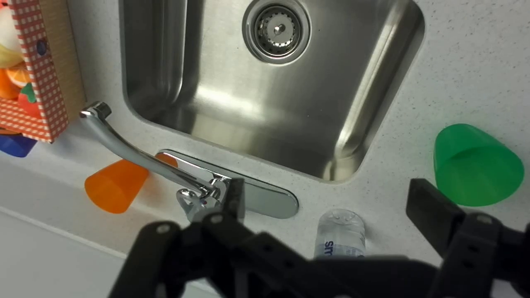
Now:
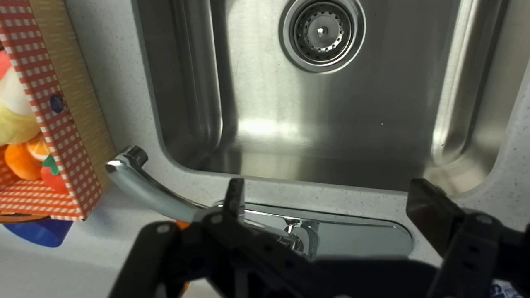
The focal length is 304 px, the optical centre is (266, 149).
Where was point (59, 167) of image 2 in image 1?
[37, 99]
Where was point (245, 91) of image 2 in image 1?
[206, 62]
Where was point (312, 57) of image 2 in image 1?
[266, 49]
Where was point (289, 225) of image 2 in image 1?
[214, 178]
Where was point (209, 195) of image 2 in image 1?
[157, 143]
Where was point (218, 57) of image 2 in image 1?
[187, 27]
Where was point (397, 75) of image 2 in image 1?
[326, 82]
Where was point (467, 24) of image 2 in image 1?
[379, 59]
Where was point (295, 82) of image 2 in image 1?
[248, 65]
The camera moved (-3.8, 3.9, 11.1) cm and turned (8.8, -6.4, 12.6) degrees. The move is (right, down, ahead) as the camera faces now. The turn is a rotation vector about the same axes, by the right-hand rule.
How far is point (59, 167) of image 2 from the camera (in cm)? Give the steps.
Match in image 1: (37, 99)
Lens distortion: small
Corrected for the turn = (37, 99) rotated by (-8.8, 6.4, -12.6) degrees = (86, 191)
Shift in x = 86 − 59 = 27 px
Pixels from centre = 86 − 266 = -180 px
Depth = (focal length × move right − pixels from centre × move ahead) / shift = (304 × (-3.8) − (-180) × 11.1) / 27 = (-1155.2 − (-1998)) / 27 = 842.8 / 27 = 31.2 cm
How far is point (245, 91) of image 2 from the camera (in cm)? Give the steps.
Match in image 1: (206, 62)
Lens distortion: small
Corrected for the turn = (206, 62) rotated by (-8.8, 6.4, -12.6) degrees = (230, 122)
Shift in y = 122 − 91 = 31 px
Pixels from centre = 122 − 149 = -27 px
Depth = (focal length × move down − pixels from centre × move ahead) / shift = (304 × 3.9 − (-27) × 11.1) / 31 = (1185.6 − (-299.7)) / 31 = 1485.3 / 31 = 47.9 cm
